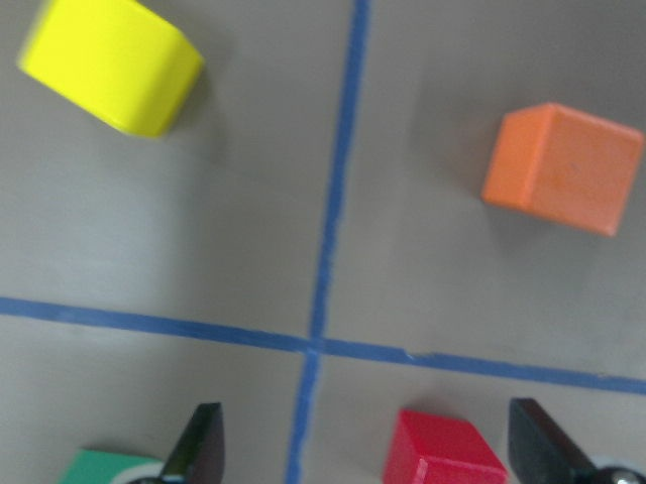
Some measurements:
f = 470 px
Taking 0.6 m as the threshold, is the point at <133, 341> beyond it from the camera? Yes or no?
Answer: No
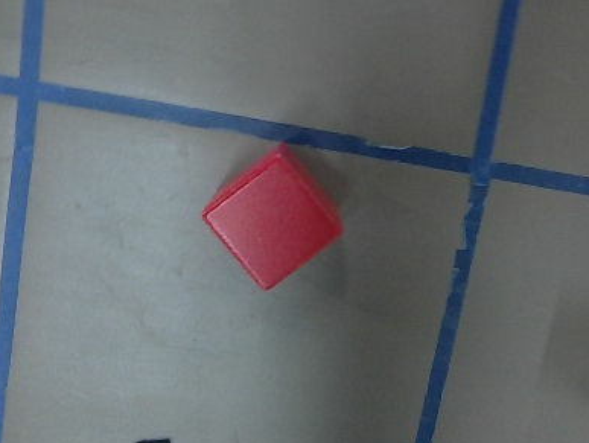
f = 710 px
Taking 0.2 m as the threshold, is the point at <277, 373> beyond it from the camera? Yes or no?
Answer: Yes
